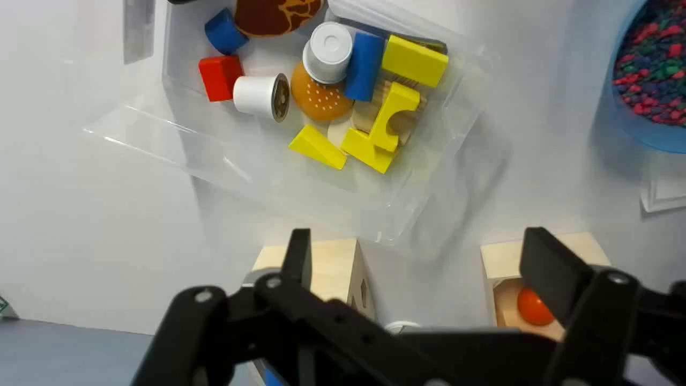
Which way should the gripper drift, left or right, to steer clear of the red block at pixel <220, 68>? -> right
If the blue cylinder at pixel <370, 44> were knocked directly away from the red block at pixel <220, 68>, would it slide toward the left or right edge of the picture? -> right
